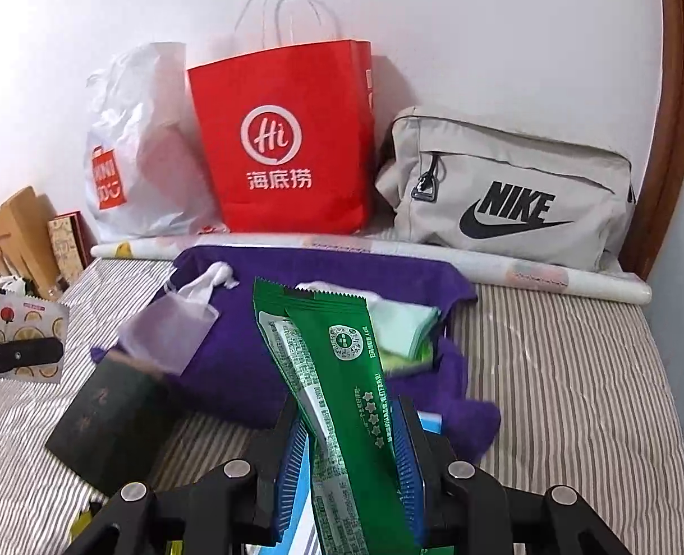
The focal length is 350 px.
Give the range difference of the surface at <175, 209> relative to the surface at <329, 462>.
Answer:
Approximately 0.391 meters
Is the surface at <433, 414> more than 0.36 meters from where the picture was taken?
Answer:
No
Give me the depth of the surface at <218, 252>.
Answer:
Approximately 0.435 meters
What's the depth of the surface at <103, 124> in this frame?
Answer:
Approximately 0.398 meters
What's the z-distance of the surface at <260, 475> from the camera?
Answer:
Approximately 0.070 meters
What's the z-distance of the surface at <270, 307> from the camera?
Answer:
Approximately 0.114 meters
